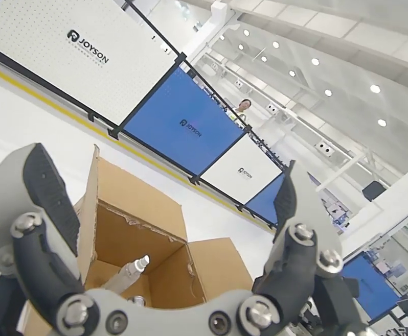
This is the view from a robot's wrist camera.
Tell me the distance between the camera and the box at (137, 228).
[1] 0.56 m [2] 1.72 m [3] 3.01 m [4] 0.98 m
1
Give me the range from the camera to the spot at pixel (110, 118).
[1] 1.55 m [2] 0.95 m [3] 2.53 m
3
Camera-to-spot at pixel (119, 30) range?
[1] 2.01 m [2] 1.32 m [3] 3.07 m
1
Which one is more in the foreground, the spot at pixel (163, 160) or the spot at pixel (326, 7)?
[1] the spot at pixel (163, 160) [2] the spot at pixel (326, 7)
1
